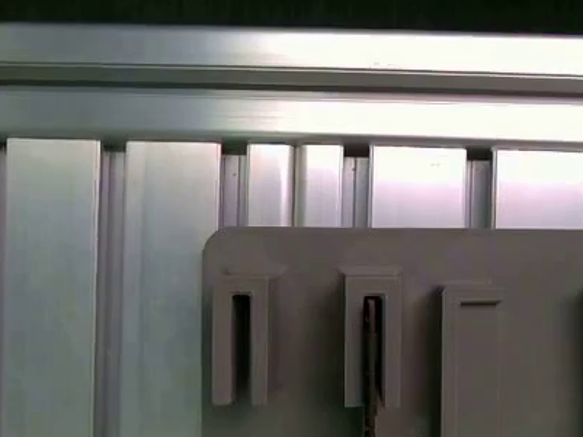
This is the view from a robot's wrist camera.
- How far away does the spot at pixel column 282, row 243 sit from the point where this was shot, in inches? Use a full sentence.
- The range from the camera to the spot at pixel column 282, row 243 is 7.1 inches.
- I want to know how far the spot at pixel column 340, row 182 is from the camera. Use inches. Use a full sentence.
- The camera sees the spot at pixel column 340, row 182 at a depth of 7.3 inches.
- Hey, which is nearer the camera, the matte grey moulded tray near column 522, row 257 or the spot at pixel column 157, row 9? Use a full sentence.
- In this photo, of the matte grey moulded tray near column 522, row 257 and the spot at pixel column 157, row 9, the one closer to the camera is the matte grey moulded tray near column 522, row 257.
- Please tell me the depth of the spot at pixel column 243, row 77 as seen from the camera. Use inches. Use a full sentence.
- The distance between the lens and the spot at pixel column 243, row 77 is 7.5 inches.
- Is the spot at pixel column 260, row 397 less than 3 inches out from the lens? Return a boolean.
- False
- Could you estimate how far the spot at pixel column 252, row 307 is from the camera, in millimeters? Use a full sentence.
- The distance from the camera to the spot at pixel column 252, row 307 is 158 millimeters.
